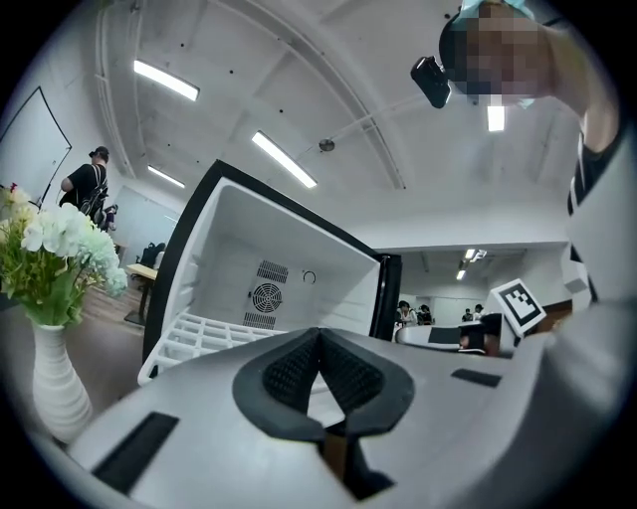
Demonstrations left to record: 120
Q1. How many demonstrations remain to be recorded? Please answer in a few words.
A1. 120 demonstrations

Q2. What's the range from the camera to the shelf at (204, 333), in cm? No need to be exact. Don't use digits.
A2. Fifteen centimetres.

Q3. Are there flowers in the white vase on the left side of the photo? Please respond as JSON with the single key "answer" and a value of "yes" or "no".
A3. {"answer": "yes"}

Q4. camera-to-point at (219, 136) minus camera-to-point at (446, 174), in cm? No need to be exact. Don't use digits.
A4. Fifty centimetres.

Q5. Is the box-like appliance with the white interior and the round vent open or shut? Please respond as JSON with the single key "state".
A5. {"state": "open"}

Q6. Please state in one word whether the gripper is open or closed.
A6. Closed

